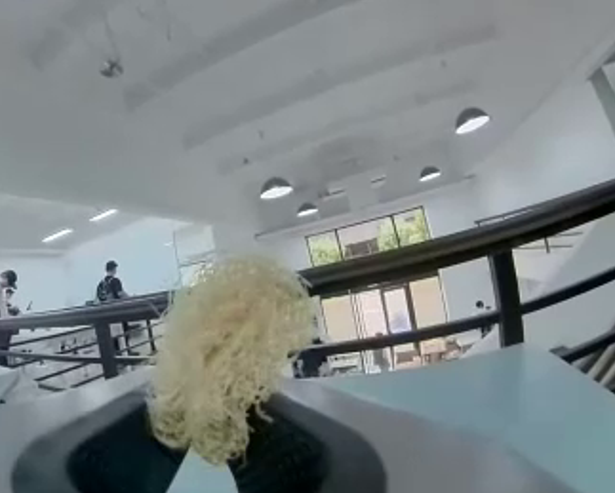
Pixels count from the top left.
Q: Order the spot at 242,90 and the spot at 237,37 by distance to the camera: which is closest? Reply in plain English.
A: It's the spot at 237,37.
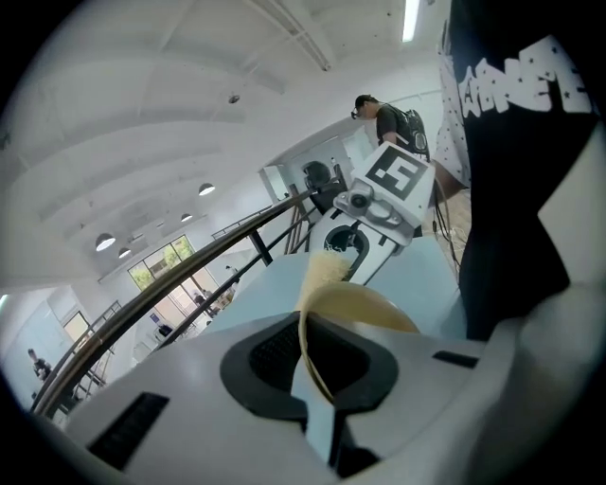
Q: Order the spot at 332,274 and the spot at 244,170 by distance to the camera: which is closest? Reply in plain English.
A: It's the spot at 332,274.
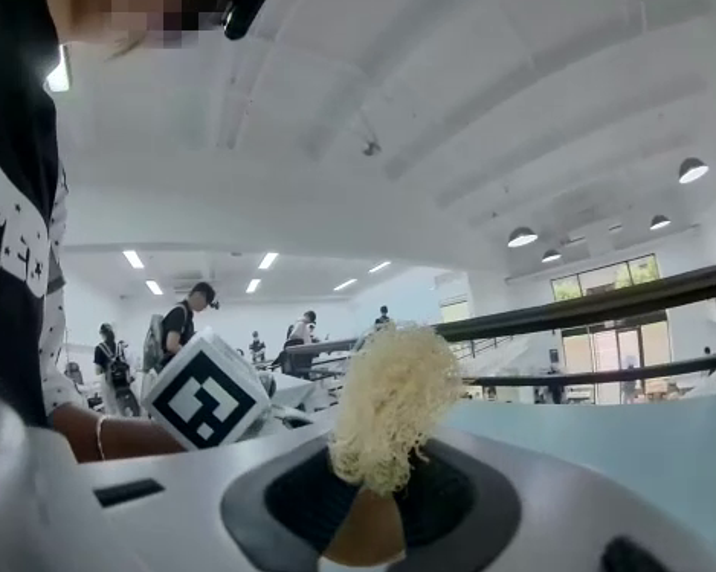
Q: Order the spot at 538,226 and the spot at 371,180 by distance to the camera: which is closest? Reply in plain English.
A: It's the spot at 371,180.
